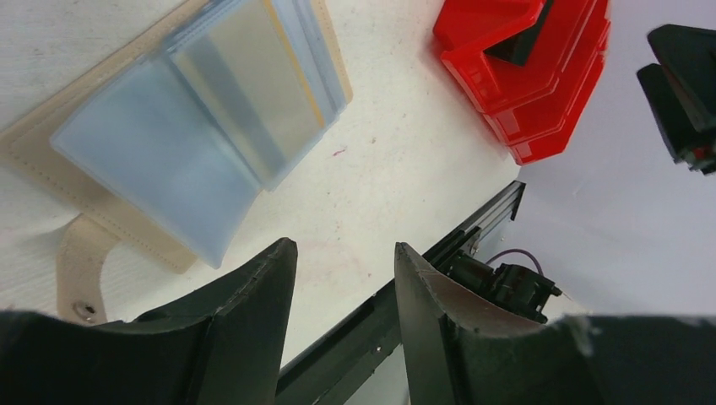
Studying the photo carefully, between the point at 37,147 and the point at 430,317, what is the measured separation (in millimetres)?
155

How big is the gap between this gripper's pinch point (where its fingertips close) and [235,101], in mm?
94

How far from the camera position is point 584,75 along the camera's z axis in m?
0.44

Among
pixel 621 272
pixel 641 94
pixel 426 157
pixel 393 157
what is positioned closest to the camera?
pixel 393 157

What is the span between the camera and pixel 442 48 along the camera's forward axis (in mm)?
325

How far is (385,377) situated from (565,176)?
50.0cm

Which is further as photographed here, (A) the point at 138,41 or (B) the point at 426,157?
(B) the point at 426,157

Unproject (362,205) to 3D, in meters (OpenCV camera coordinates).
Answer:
(0.006, -0.001, 0.329)

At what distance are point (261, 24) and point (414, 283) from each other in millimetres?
148

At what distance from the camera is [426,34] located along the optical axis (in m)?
0.30

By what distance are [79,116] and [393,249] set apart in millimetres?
325

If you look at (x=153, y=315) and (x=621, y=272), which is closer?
(x=153, y=315)

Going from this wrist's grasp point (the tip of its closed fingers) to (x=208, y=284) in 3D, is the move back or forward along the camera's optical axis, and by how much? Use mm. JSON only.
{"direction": "back", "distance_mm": 54}

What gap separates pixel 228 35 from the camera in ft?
0.55

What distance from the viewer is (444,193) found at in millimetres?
467

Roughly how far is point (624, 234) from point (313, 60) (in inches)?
27.68

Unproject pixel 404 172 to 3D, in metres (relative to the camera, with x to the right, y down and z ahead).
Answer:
(0.047, -0.034, 0.362)

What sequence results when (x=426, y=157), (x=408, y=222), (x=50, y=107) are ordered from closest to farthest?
(x=50, y=107)
(x=426, y=157)
(x=408, y=222)

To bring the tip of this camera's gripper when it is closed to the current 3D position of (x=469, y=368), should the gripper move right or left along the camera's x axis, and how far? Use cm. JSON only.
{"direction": "right", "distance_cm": 2.1}

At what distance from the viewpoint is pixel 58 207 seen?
149mm

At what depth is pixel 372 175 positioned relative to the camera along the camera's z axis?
32.1 centimetres

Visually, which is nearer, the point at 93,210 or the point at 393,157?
the point at 93,210

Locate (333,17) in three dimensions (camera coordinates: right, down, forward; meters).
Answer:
(-0.013, -0.115, 0.220)

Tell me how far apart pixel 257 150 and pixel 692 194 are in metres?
0.70

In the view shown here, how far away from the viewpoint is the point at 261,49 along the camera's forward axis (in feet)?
0.59

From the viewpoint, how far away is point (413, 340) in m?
0.10

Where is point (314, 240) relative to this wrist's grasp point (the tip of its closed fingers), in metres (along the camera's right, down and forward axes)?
(-0.028, 0.010, 0.145)
